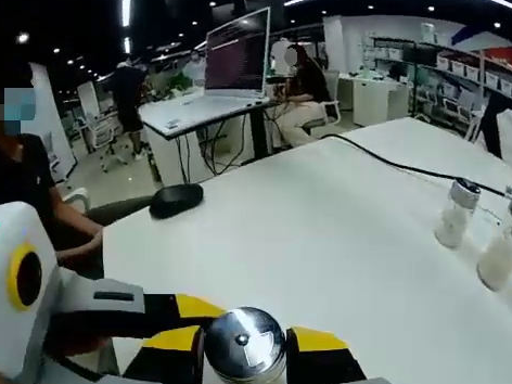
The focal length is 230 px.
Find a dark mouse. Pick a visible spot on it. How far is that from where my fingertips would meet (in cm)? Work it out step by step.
Where the fingertips would meet: pixel (262, 319), depth ≈ 12.8 cm
Dark mouse: pixel (171, 200), depth ≈ 36.9 cm
Ahead = object depth − fingertip depth = 36.9 − 12.8 = 24.1 cm
Right of the fingertips ≈ -13.1 cm
Down from the fingertips ≈ -9.9 cm
Straight-line distance = √(ahead² + right² + down²) = √(24.1² + (-13.1)² + (-9.9)²) = 29.2 cm
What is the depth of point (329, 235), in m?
0.284
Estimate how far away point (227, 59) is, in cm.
53.5
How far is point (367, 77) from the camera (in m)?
2.626
